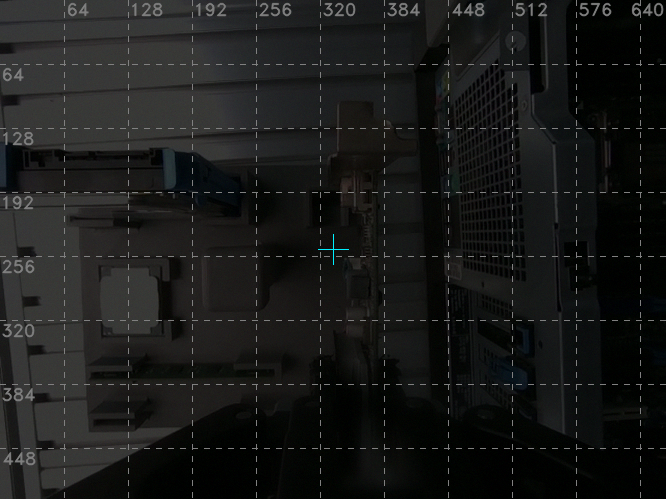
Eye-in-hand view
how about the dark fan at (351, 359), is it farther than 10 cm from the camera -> yes
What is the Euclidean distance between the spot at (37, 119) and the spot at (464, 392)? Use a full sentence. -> Between the spot at (37, 119) and the spot at (464, 392), the distance is 40.1 cm.
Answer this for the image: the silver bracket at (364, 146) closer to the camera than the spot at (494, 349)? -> yes
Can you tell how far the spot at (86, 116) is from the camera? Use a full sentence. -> In camera coordinates, the spot at (86, 116) has a depth of 32.3 cm.
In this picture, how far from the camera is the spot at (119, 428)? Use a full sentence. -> In this image, the depth of the spot at (119, 428) is roughly 30.3 cm.
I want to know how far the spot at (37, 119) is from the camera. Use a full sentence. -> The spot at (37, 119) lies at roughly 32.3 cm from the camera.
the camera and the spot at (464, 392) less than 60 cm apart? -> yes
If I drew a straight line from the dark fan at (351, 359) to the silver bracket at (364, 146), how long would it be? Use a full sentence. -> The distance separating the dark fan at (351, 359) and the silver bracket at (364, 146) is roughly 7.2 cm.
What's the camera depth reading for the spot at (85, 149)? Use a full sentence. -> The distance between the lens and the spot at (85, 149) is 32.4 cm.
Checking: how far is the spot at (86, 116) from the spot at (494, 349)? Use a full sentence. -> distance from the spot at (86, 116) to the spot at (494, 349) is roughly 35.6 cm
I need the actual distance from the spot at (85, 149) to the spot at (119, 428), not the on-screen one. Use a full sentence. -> The direct distance between the spot at (85, 149) and the spot at (119, 428) works out to 21.8 cm.
